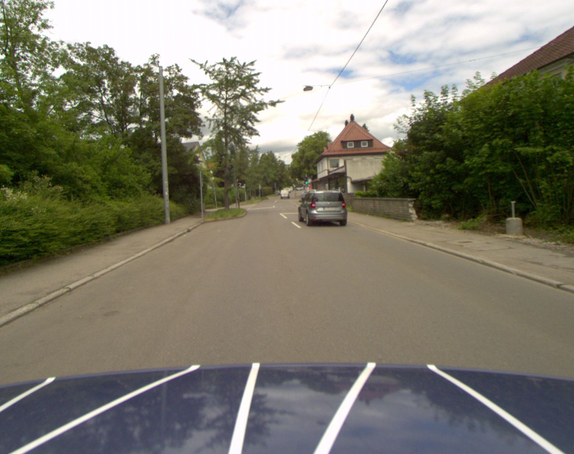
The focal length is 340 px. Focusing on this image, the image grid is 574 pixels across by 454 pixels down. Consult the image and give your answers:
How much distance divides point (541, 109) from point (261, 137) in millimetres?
19933

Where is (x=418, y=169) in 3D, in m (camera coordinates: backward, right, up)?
(-15.00, 5.54, 2.52)

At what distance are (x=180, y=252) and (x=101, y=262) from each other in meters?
2.31

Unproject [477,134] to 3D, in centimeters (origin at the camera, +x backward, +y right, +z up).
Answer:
(-1244, 665, 329)

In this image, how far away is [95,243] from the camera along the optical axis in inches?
445

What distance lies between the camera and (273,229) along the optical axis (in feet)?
51.2

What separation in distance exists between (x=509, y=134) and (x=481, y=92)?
6.95ft

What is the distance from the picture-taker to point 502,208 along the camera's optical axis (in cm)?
1326

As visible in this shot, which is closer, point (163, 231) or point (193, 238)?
point (193, 238)

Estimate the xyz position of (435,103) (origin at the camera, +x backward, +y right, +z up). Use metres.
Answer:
(-14.14, 6.00, 5.06)

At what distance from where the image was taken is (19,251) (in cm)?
749

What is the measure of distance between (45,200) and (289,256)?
7.83 m

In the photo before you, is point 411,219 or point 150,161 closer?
point 411,219

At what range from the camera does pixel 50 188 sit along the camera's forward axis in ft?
35.1

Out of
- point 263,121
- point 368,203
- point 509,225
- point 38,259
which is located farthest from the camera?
point 263,121

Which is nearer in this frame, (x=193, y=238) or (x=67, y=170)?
(x=67, y=170)

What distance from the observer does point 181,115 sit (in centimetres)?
2404

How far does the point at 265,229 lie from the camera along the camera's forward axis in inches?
618

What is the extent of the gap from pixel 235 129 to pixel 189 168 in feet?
15.3

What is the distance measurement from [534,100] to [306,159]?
59480 millimetres

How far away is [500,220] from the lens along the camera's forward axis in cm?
1344

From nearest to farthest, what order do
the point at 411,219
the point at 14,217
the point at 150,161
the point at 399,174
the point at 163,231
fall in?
1. the point at 14,217
2. the point at 411,219
3. the point at 163,231
4. the point at 399,174
5. the point at 150,161

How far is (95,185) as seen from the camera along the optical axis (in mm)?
13124
